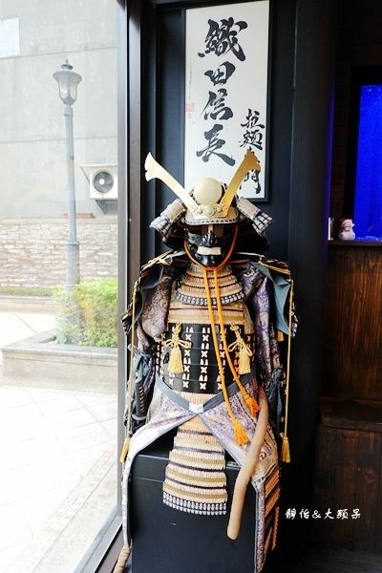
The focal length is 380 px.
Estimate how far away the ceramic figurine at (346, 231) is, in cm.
172.0
